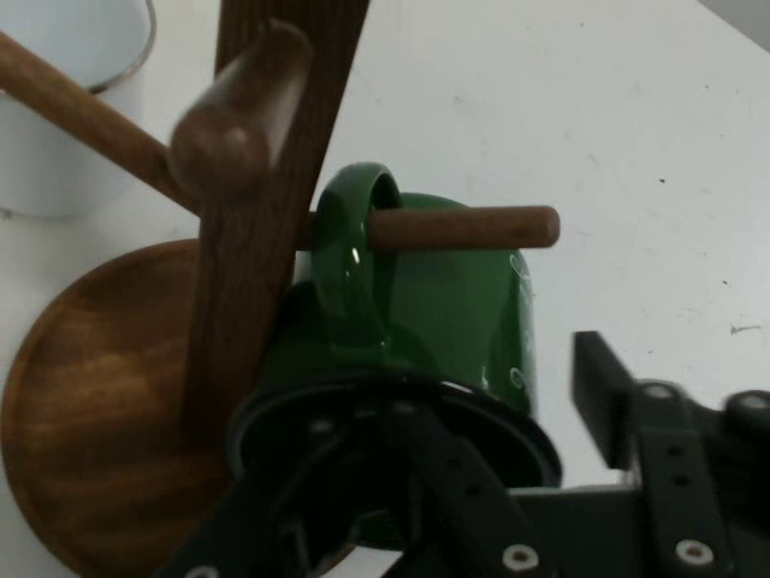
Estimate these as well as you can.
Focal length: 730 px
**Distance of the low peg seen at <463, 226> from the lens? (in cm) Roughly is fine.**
I'd estimate 16 cm.

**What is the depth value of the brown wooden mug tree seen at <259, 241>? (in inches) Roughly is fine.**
It's roughly 6 in from the lens.

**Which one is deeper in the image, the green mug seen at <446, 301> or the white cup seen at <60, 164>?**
That would be the white cup.

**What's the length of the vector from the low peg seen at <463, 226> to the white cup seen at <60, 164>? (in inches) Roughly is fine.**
My estimate is 7 in.

